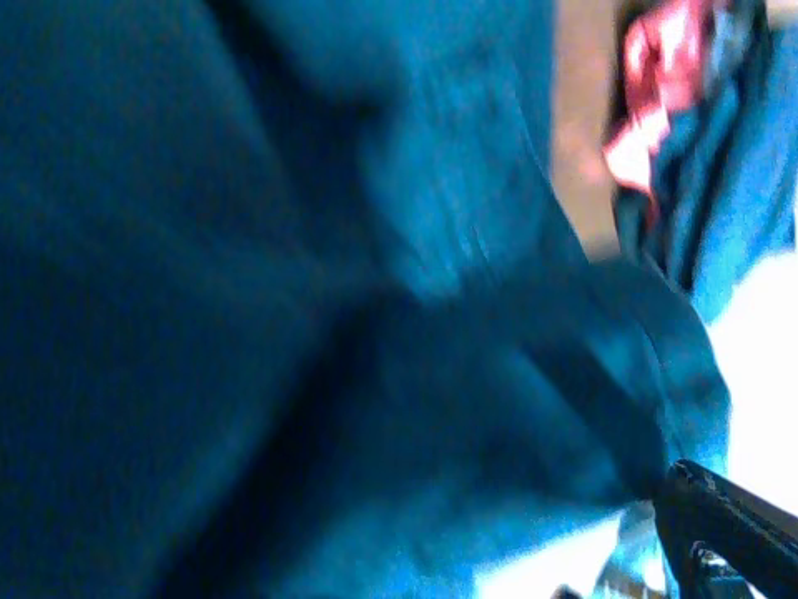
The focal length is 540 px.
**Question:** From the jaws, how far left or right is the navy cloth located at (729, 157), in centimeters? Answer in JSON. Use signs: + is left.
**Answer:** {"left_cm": -25.1}

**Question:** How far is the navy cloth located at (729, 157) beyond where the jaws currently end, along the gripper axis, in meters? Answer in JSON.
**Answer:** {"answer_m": 0.364}

